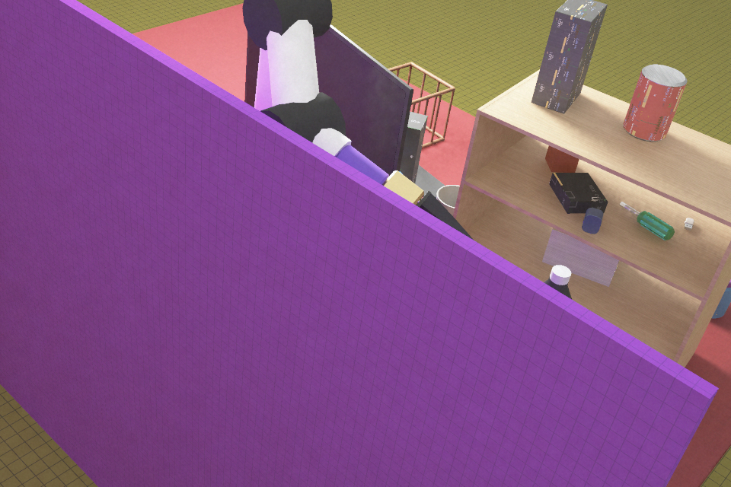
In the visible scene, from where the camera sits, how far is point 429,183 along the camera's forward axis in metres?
2.065

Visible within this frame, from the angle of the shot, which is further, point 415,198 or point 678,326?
point 678,326

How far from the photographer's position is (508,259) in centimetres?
162.8

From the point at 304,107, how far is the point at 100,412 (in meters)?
0.932

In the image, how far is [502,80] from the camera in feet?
13.170

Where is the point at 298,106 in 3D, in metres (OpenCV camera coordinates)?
(-0.096, -0.197, 1.249)

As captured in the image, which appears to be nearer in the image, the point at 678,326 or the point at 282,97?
the point at 282,97

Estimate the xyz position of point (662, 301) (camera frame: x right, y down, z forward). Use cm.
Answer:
(54.1, 10.6, 158.5)

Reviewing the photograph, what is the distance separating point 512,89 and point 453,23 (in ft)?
10.002

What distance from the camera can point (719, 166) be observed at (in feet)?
4.676

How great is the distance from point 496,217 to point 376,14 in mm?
2928

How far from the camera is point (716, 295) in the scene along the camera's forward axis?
1.497 metres

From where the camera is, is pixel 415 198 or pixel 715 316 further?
pixel 715 316

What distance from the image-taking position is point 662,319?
1545 millimetres

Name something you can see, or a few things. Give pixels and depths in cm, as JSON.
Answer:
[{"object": "screwdriver", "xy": [652, 223], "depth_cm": 149.1}]

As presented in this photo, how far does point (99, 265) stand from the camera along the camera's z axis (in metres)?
1.559

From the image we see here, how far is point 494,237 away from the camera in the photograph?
5.514 feet

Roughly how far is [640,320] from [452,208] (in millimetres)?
470
